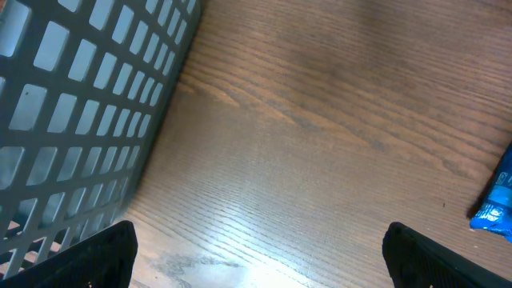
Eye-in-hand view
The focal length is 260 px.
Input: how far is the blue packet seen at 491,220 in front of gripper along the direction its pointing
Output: About 13.4 centimetres
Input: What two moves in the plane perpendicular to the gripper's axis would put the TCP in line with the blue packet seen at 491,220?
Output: Right: 24.2 centimetres, down: 11.5 centimetres
